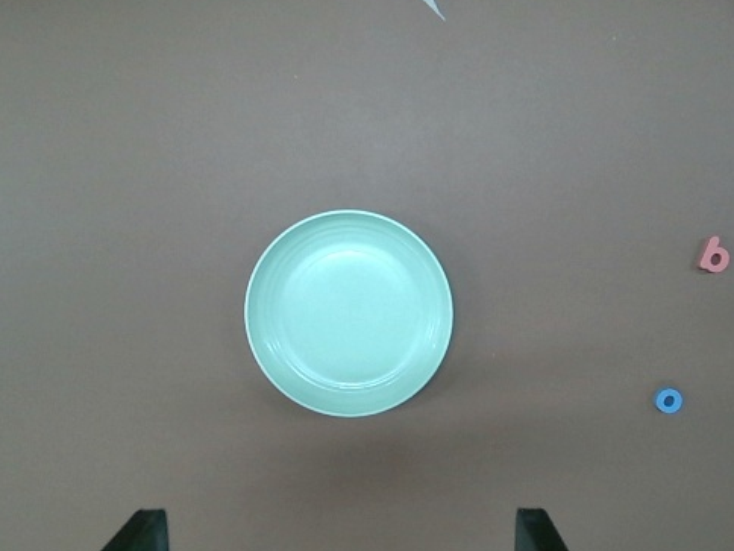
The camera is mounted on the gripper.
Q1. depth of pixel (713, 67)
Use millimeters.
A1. 549 millimeters

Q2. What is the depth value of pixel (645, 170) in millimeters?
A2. 558 millimeters

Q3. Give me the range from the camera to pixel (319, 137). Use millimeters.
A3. 572 millimeters

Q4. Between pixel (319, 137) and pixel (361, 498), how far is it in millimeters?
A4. 364 millimeters

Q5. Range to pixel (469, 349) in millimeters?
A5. 578 millimeters

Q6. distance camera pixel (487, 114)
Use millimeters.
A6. 563 millimeters

